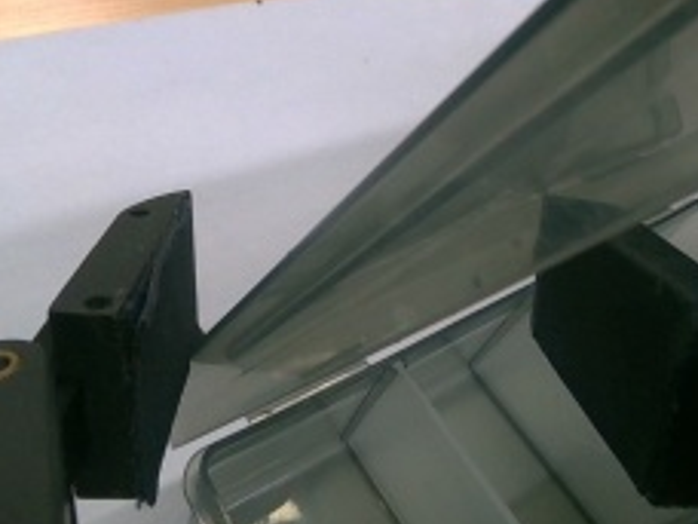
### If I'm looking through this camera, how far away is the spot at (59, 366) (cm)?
approx. 7.4 centimeters

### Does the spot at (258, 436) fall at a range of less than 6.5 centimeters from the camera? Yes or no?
no

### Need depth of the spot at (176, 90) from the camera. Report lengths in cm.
approx. 24.1 centimeters

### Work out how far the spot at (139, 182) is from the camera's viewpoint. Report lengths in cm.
approx. 21.1 centimeters

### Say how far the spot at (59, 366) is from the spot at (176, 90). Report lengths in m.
approx. 0.186 meters

